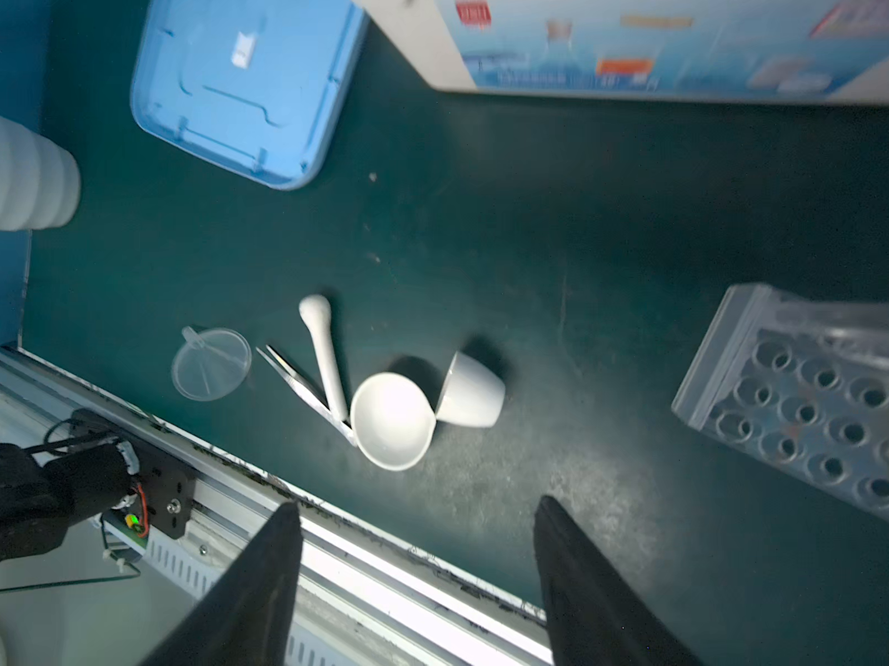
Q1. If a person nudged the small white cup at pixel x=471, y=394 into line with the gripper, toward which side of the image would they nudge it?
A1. left

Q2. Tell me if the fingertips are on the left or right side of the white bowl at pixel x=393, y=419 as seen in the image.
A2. right

